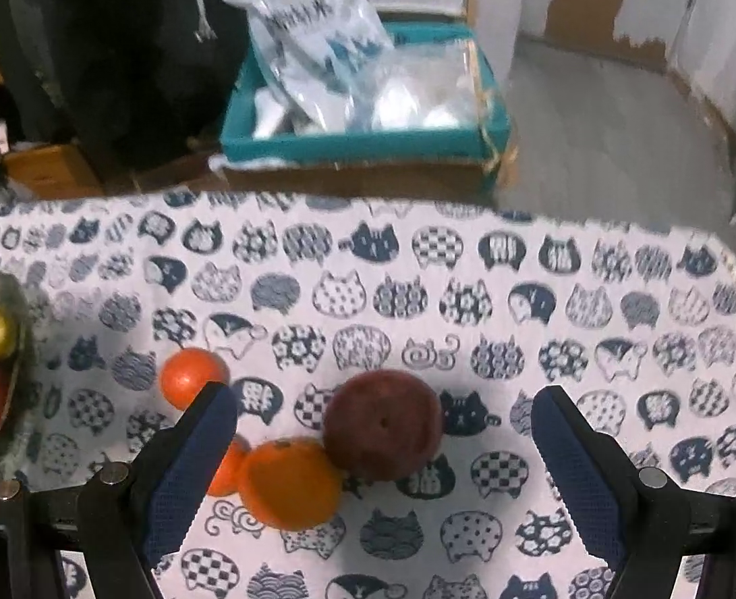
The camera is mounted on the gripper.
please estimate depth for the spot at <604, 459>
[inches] Estimated at 2.9 inches.
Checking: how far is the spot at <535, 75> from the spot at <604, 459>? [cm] I get 141.2 centimetres.
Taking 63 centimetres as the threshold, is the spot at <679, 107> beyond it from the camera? Yes
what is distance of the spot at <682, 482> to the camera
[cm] Approximately 22.3 centimetres.
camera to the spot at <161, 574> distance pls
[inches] Maybe 8.4 inches.
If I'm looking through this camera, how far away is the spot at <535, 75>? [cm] About 115.0 centimetres from the camera.
